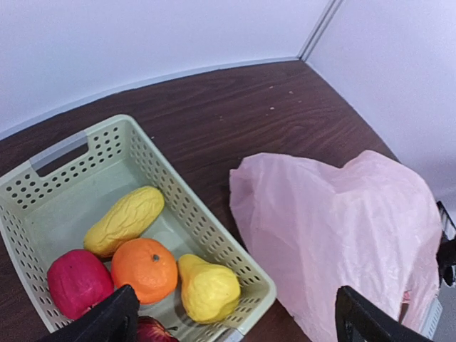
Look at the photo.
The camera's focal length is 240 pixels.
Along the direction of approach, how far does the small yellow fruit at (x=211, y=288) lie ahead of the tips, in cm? 9.7 centimeters from the fingertips.
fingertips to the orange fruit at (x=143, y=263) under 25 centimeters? yes
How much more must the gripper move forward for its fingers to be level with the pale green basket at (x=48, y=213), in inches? 6.0 inches or so.
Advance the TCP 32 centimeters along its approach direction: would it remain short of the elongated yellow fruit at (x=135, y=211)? no
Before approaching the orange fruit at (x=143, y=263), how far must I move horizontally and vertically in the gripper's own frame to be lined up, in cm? The alignment correction needed for the orange fruit at (x=143, y=263) in the gripper's own frame is 9.2 centimeters to the left and 8.1 centimeters down.
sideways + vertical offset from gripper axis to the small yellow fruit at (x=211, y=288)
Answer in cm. In gripper coordinates, pointing the fingers straight at the small yellow fruit at (x=211, y=288) calls for a shift of 2.5 centimeters to the left and 11.0 centimeters down.
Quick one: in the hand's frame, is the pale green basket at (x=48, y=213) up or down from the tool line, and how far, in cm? The up/down move of the end effector in its own frame that lines it up with the pale green basket at (x=48, y=213) is 6.5 centimeters down.
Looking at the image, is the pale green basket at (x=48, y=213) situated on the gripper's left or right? Looks like left.
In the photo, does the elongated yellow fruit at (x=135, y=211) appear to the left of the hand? yes
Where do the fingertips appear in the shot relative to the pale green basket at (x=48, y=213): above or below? The fingertips appear below the pale green basket at (x=48, y=213) in the shot.
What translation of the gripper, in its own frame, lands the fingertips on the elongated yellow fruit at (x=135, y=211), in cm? It's 11.9 centimeters to the left, 6.0 centimeters down and 16.3 centimeters forward in the gripper's frame.
